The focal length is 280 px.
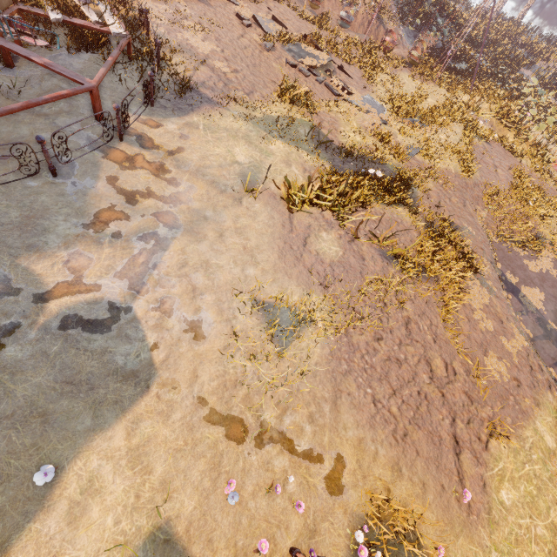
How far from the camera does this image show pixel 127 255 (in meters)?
5.85

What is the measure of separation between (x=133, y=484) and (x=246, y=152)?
27.7ft

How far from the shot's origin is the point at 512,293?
34.8 feet

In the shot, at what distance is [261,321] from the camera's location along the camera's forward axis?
19.7 feet

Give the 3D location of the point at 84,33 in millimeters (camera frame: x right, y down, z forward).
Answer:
(-5693, -7202, 8188)

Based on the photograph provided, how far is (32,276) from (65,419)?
104 inches

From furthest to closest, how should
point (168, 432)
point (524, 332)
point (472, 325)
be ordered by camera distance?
point (524, 332) > point (472, 325) > point (168, 432)

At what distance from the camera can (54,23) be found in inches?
327

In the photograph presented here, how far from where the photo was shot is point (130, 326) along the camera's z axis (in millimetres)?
5156

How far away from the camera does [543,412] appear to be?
744 cm

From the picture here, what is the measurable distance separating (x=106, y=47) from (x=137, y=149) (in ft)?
14.1

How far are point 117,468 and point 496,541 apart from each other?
275 inches

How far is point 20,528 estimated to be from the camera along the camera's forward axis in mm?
3520

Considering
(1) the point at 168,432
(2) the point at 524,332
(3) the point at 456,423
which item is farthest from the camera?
(2) the point at 524,332

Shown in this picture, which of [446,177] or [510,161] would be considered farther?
[510,161]

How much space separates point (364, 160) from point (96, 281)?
9733mm

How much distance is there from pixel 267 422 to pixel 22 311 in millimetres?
4660

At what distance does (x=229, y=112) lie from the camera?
30.7 feet

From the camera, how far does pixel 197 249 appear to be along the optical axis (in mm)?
6430

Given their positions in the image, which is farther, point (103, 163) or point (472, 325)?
point (472, 325)

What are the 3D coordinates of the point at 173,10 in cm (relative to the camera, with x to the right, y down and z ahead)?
(-444, -1137, 1179)

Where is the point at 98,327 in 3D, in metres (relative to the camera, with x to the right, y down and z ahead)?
(-3.22, 0.88, 4.98)
